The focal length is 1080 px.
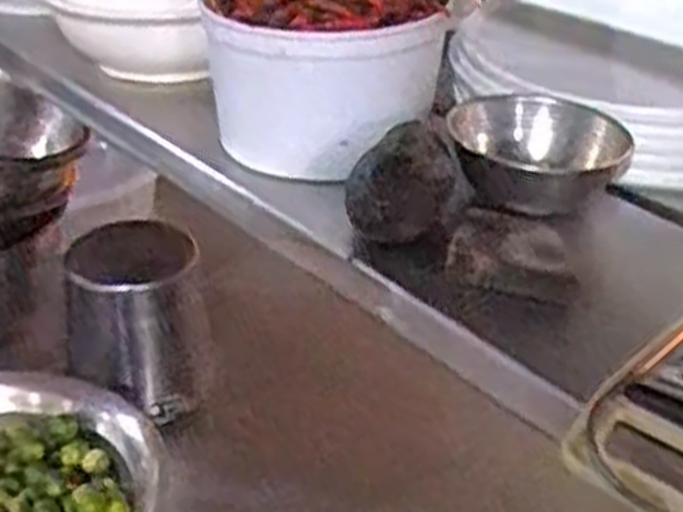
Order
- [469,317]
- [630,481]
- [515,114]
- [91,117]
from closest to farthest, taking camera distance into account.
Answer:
[630,481] → [469,317] → [515,114] → [91,117]

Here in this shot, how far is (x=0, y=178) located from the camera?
95.5 cm

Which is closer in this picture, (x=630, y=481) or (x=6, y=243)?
(x=630, y=481)

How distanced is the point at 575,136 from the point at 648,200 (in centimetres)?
8.4

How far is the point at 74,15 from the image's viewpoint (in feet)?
2.696

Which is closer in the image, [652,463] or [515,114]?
[652,463]

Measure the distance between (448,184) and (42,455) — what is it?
42.4 cm

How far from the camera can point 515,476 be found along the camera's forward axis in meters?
0.928

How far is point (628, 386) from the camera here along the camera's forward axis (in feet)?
1.697

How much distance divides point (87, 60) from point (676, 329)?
0.508 metres

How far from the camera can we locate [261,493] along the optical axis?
926mm

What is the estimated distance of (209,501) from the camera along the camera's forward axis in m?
0.899

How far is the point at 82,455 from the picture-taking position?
0.863 metres

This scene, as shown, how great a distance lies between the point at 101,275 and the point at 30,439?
0.606ft

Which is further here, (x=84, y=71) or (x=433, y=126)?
(x=84, y=71)

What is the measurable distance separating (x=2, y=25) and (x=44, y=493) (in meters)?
0.479

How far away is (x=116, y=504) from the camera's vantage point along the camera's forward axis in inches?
32.07

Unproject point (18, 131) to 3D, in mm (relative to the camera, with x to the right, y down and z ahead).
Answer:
(-342, -132, 1135)

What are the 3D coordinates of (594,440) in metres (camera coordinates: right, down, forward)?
(0.111, 0.081, 0.481)

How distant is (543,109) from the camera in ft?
2.333

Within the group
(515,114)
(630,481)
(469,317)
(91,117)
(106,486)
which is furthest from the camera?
(91,117)

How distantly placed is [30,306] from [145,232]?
5.32 inches

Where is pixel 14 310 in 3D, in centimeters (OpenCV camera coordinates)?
(-31.0, 5.1, 102.3)
